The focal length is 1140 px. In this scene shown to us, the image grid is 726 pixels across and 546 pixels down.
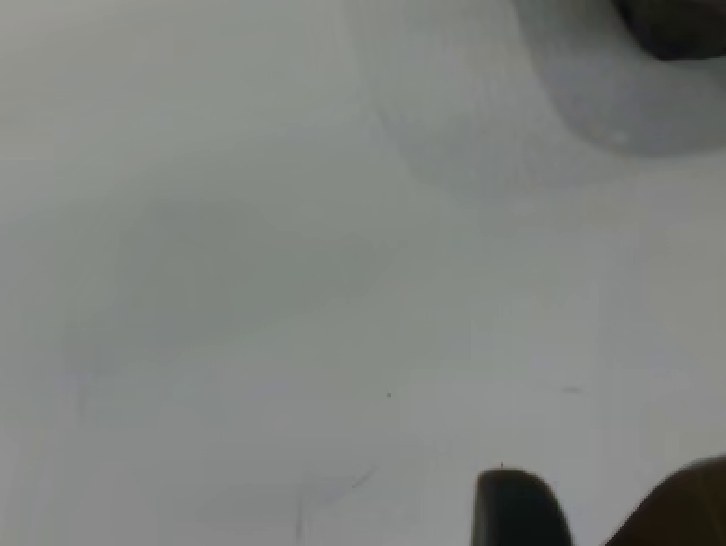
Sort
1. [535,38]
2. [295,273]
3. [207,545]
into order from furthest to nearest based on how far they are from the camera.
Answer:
[535,38] → [295,273] → [207,545]

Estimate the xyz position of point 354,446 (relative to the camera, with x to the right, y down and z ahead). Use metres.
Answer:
(-0.003, 0.063, 0.415)

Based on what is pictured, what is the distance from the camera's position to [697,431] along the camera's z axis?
421 mm

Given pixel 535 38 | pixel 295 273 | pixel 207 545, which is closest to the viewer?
pixel 207 545

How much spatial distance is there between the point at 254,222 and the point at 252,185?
1.6 centimetres

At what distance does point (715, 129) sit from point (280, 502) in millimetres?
225

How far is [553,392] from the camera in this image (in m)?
0.424

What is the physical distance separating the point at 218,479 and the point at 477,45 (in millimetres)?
205

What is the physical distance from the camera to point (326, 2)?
47.9cm

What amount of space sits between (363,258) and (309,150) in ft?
0.167

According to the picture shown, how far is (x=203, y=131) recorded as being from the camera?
1.501 ft

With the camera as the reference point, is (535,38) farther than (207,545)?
Yes

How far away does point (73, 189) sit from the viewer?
17.64 inches

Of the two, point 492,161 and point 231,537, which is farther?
point 492,161

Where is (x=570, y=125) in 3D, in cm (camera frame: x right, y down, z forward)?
(8.2, -5.9, 46.2)

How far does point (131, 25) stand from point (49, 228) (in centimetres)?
9.5

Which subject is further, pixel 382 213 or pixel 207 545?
pixel 382 213

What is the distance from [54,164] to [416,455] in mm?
183

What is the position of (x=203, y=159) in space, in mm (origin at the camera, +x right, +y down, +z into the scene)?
(-64, -46, 453)

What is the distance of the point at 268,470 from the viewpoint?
412 mm

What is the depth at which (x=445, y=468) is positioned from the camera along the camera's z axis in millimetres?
414

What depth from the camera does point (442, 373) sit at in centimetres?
42.5

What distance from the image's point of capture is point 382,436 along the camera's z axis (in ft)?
1.367
